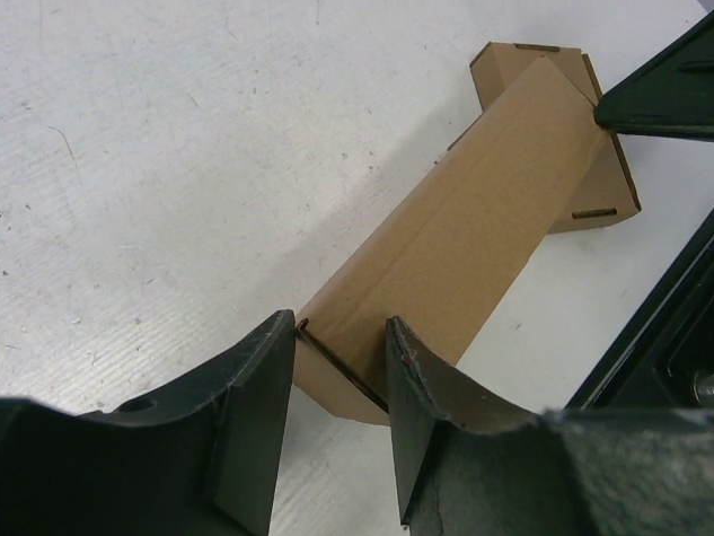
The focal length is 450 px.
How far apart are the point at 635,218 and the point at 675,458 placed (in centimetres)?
36.4

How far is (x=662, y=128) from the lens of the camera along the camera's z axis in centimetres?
18.6

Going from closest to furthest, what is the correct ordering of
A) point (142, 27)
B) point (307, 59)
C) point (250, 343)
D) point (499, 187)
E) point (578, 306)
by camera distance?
1. point (250, 343)
2. point (499, 187)
3. point (142, 27)
4. point (307, 59)
5. point (578, 306)

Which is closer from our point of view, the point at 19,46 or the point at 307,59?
the point at 19,46

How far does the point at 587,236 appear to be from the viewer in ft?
1.039

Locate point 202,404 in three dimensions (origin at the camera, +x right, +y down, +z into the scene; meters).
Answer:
(-0.025, 0.022, 0.072)

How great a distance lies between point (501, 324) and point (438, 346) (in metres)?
0.134

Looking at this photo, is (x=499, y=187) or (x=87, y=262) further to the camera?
(x=87, y=262)

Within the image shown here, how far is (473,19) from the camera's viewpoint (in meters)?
0.335

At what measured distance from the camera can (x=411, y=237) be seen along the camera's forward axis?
16.4 centimetres

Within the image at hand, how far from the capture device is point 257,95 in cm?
26.0

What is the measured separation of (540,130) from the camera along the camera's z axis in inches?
7.91

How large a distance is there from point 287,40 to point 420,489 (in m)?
0.280

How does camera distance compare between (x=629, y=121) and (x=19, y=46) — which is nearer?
(x=629, y=121)

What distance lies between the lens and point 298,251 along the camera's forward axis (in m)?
0.244

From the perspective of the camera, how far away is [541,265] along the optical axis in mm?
297

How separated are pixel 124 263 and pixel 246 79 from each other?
0.128 meters

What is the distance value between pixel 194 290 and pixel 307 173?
9.2cm

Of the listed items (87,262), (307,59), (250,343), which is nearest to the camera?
(250,343)

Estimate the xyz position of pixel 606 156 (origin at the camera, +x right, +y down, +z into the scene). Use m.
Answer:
(0.168, -0.075, 0.299)

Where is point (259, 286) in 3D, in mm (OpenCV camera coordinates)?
(-51, 9, 232)

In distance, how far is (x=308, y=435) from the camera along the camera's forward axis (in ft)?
0.724

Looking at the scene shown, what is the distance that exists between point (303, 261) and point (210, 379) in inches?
6.21
